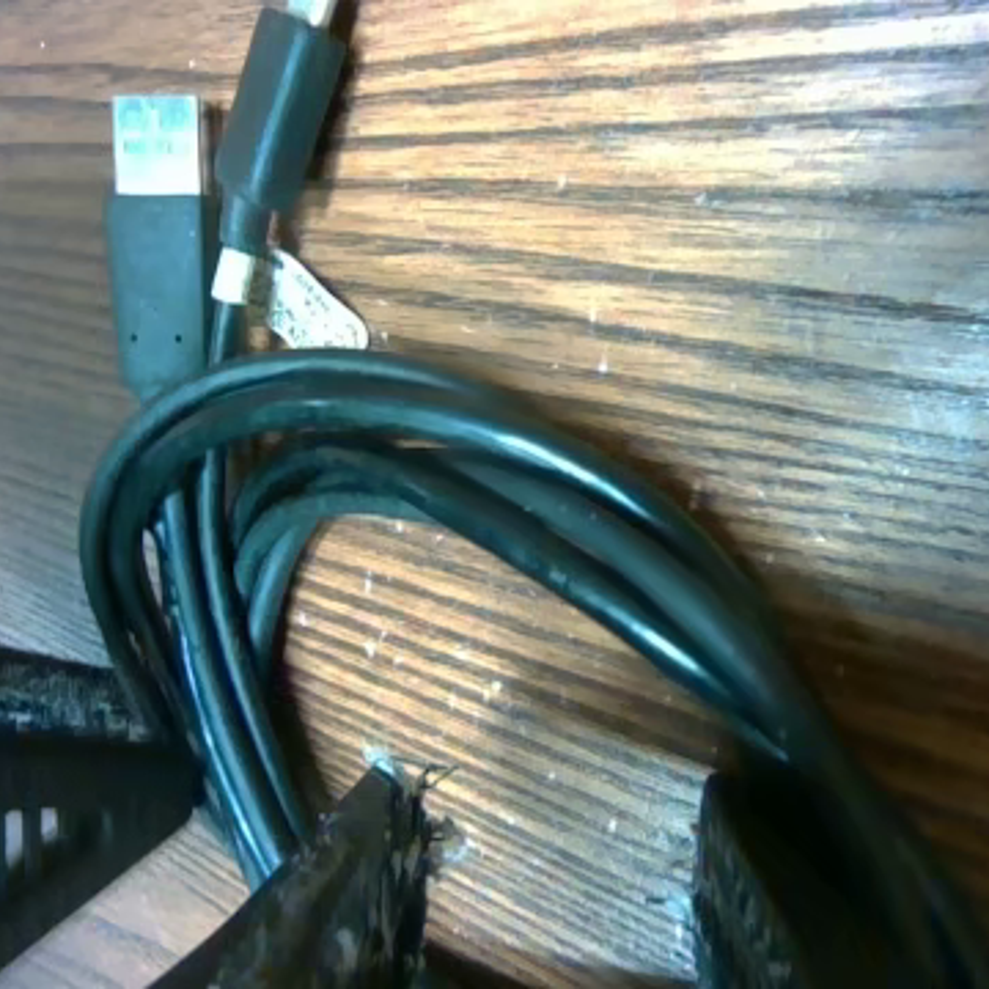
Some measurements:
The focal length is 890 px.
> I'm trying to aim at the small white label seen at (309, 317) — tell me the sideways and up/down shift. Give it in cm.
Just 3.4 cm to the left and 4.4 cm up.
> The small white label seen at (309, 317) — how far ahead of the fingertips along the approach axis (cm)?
4.1 cm more.
